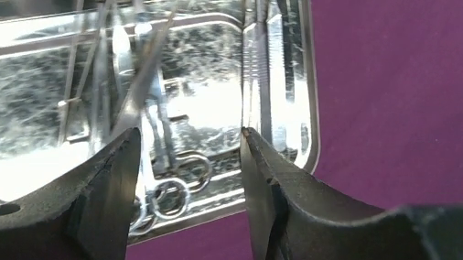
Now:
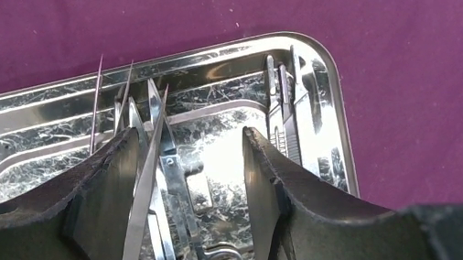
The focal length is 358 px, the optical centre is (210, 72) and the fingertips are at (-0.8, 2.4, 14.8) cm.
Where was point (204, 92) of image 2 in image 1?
[185, 2]
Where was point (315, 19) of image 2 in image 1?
out of view
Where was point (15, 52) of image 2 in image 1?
out of view
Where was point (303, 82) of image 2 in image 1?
[277, 2]
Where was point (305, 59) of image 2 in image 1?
out of view
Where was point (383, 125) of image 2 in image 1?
[342, 52]
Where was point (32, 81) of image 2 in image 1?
out of view
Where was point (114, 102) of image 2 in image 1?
[97, 3]
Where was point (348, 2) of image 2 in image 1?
out of view
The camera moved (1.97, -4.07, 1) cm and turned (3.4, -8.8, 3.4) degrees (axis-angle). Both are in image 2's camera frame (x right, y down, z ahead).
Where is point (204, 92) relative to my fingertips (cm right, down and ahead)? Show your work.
Same point in image 1: (185, 2)
Lens distortion: small
With the camera's turn undone = (185, 2) rotated by (-3.4, 8.8, -3.4) degrees = (237, 24)
Disparity in y = 24 − 92 = -68 px
Pixels from centre = 24 − 72 = -48 px
Depth = (focal length × move down − pixels from centre × move ahead) / disparity = (358 × (-4.07) − (-48) × 1) / (-68) = (-1457.06 − (-48)) / (-68) = -1409.06 / (-68) = 20.7 cm
Right of the camera = (x − centre x) × depth / focal length = (204 − 210) × 20.7 / 358 = -0.3 cm
Down from the camera = (y − centre y) × depth / focal length = (92 − 72) × 20.7 / 358 = 1.2 cm
Offset = (right, down, depth) − fingertips = (-0.3, 1.2, 20.7) − (-0.8, 2.4, 14.8) = (0.5, -1.2, 5.9) cm
Would closing now pinch that exact spot? no
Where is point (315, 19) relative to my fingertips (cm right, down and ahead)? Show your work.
Same point in image 1: out of view, so can't triangulate
Depth ≈ 21.4 cm
Right of the camera = (x − centre x) × depth / focal length = (315 − 210) × 21.4 / 358 = 6.3 cm
Down from the camera = (y − centre y) × depth / focal length = (19 − 72) × 21.4 / 358 = -3.2 cm
Offset = (right, down, depth) − fingertips = (6.3, -3.2, 21.4) − (-0.8, 2.4, 14.8) = (7.1, -5.6, 6.6) cm
Would closing now pinch that exact spot? no
